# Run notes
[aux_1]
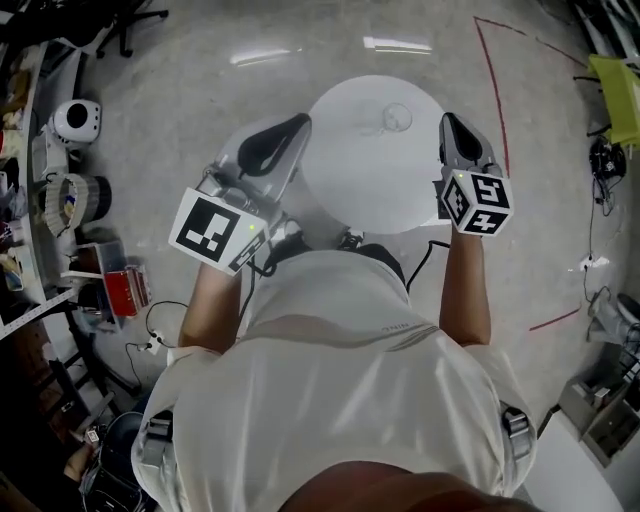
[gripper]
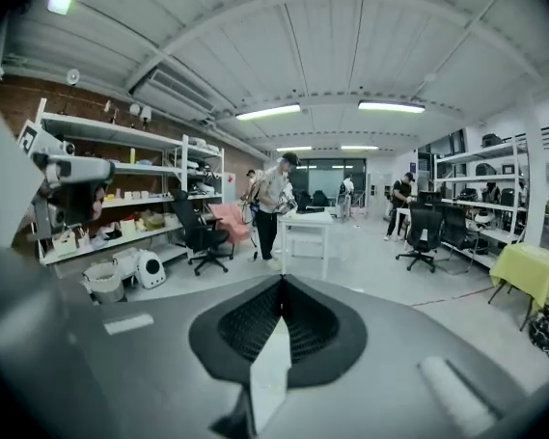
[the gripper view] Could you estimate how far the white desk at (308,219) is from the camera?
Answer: ~1.72 m
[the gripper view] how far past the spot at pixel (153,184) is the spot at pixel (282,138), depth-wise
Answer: ~2.40 m
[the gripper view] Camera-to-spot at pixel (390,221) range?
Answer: ~3.01 m
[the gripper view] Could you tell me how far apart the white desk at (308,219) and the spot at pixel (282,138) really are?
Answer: ~4.13 m
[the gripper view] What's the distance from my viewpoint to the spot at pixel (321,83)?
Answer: ~1.86 m
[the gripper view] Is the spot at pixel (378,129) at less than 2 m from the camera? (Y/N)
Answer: N
